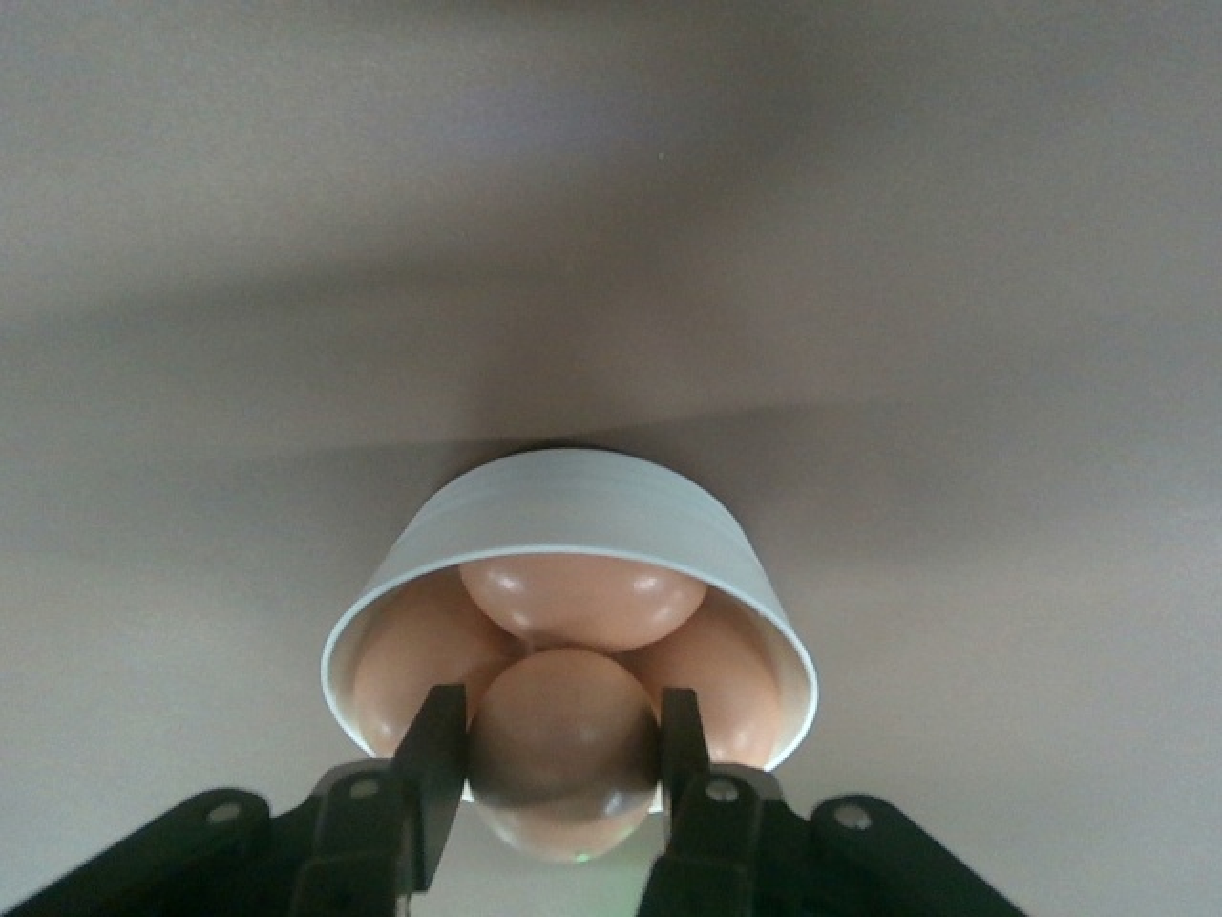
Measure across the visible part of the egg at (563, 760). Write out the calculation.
Actual span ≈ 4.2 cm
Opposite edges: (563, 650), (563, 860)
Span in the image = 860 - 650 = 210 px
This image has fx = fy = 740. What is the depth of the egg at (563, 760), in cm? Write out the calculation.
Distance from the camera = focal length * actual span / span in the image = 740 * 4.2 / 210 = 14.8 cm
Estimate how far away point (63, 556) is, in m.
0.214
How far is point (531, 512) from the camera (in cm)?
15.2
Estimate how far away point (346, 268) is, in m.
0.154
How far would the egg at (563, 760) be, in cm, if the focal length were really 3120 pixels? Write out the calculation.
Distance from the camera = focal length * actual span / span in the image = 3120 * 4.2 / 210 = 62.4 cm
